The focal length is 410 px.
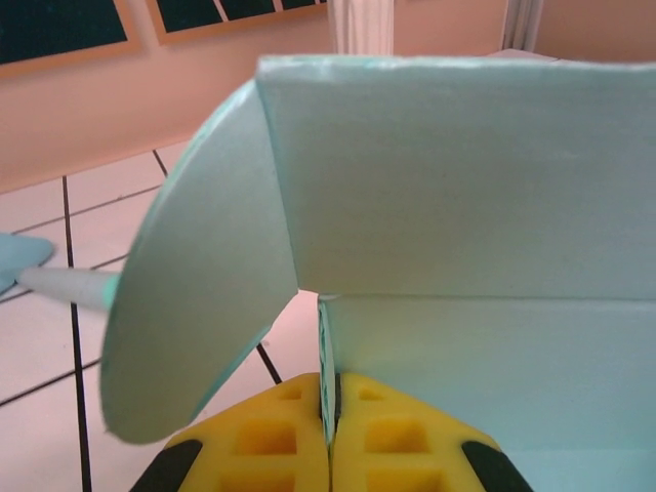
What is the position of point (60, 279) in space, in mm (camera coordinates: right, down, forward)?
(-180, 21, 273)

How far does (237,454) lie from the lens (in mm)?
62

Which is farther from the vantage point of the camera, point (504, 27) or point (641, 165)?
point (504, 27)

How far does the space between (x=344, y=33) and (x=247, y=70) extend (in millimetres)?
213

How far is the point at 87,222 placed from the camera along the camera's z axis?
1.211 feet

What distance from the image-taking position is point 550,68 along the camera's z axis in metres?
0.052

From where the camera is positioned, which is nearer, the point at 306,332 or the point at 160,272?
the point at 160,272

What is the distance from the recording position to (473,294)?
80 millimetres

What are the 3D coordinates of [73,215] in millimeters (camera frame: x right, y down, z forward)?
(-240, -31, 381)

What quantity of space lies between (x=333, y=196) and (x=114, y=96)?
50.1cm

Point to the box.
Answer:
(330,350)

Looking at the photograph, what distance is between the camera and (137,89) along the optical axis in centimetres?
47.6

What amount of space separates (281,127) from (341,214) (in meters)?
0.018

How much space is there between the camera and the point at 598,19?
1.979 feet

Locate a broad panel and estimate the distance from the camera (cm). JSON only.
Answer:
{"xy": [461, 196], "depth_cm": 6.5}

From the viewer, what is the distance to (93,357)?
0.810ft

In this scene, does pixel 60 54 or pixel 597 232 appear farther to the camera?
pixel 60 54

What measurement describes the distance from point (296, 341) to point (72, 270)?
0.166 metres

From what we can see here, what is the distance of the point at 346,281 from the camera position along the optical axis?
79 mm
